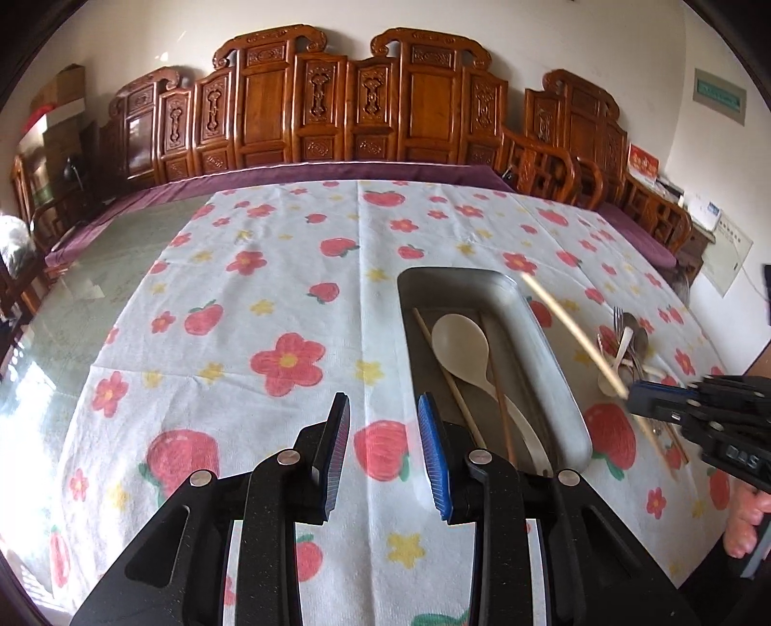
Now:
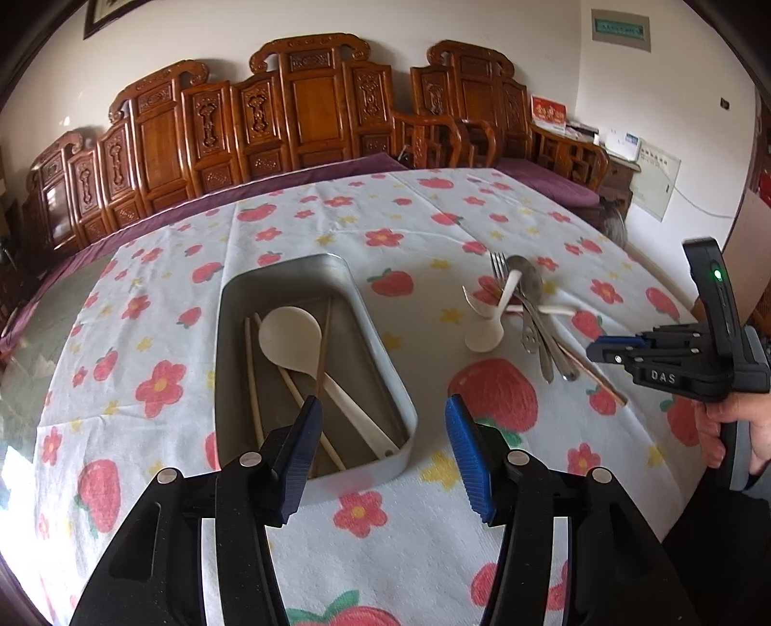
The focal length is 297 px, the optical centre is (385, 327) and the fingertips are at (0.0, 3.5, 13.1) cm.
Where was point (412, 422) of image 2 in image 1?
[578, 450]
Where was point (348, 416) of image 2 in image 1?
[524, 435]
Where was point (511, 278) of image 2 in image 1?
[626, 334]
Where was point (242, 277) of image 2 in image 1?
[413, 270]
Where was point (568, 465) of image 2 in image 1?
[647, 503]
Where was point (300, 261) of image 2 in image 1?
[471, 272]
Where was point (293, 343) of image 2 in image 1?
[464, 353]
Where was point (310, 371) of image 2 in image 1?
[482, 384]
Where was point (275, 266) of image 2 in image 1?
[446, 270]
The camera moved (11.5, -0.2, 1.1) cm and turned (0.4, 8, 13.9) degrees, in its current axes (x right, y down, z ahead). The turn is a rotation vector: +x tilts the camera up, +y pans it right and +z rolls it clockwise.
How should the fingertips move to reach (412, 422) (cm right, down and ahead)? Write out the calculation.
In image 1: (578, 450)
Lens distortion: too large to triangulate
Estimated depth ≈ 17.1 cm
Right of the camera ≈ 1.6 cm
Down from the camera ≈ 5.7 cm
Offset = (right, down, depth) - fingertips = (1.6, 5.7, 17.1) - (0.0, 3.5, 13.1) = (1.6, 2.2, 4.0) cm
Would closing now pinch that exact spot? no
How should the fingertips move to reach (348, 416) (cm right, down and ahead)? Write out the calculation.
In image 1: (524, 435)
Lens distortion: too large to triangulate
Estimated depth ≈ 20.0 cm
Right of the camera ≈ -2.6 cm
Down from the camera ≈ 6.2 cm
Offset = (right, down, depth) - fingertips = (-2.6, 6.2, 20.0) - (0.0, 3.5, 13.1) = (-2.6, 2.7, 6.9) cm
Would closing now pinch that exact spot? no
